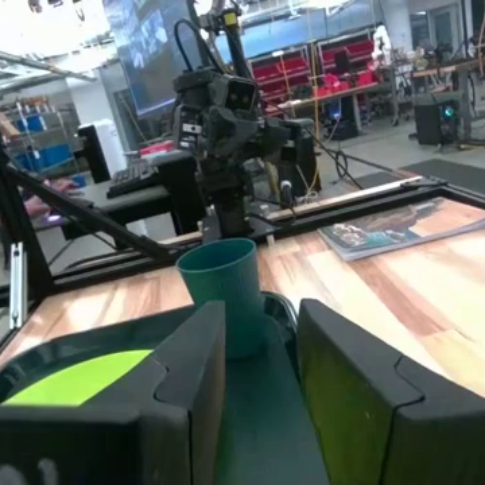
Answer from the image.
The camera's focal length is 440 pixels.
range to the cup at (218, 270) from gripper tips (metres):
0.301
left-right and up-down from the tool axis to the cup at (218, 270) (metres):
left 0.012, down 0.109
